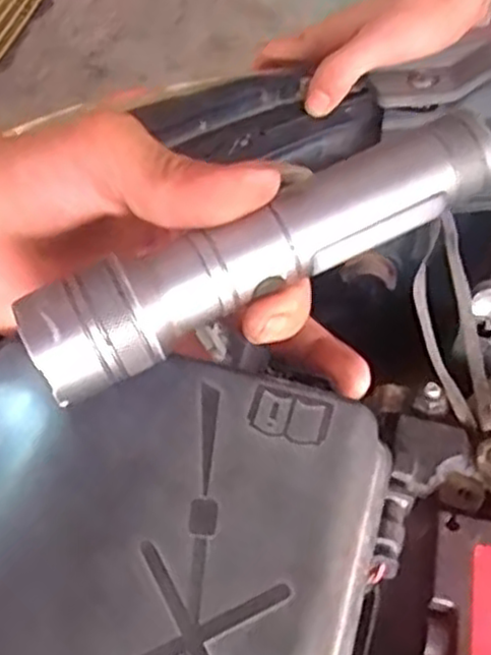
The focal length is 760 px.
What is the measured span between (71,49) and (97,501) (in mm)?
2114

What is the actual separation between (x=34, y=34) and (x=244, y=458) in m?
2.246

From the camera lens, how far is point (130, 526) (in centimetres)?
21.1

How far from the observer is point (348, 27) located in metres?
0.454

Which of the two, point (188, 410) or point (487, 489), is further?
point (487, 489)

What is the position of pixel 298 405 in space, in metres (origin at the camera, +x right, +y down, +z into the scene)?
(0.016, 0.024, 0.237)

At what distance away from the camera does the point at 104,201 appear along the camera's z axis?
0.245m

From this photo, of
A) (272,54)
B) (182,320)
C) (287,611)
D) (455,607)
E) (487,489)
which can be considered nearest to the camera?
(287,611)

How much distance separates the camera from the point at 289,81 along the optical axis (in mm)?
493

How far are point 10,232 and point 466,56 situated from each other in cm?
33.2

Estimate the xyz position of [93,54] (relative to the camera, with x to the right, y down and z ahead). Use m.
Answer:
(-0.414, -0.740, 2.060)

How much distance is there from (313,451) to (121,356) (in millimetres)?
64

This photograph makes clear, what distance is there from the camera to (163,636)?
0.195 meters

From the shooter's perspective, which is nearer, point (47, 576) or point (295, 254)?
point (47, 576)

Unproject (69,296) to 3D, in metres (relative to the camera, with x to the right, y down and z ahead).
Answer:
(-0.051, -0.009, 0.220)

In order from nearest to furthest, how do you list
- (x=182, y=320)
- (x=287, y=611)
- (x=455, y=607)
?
(x=287, y=611)
(x=182, y=320)
(x=455, y=607)

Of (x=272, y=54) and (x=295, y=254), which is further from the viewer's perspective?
(x=272, y=54)

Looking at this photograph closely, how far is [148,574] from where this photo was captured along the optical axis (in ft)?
0.671

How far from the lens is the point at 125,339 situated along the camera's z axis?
221 millimetres

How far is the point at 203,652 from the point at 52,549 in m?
0.051

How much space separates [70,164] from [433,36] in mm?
288

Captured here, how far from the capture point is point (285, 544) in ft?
0.693

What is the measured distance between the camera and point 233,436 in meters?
0.230
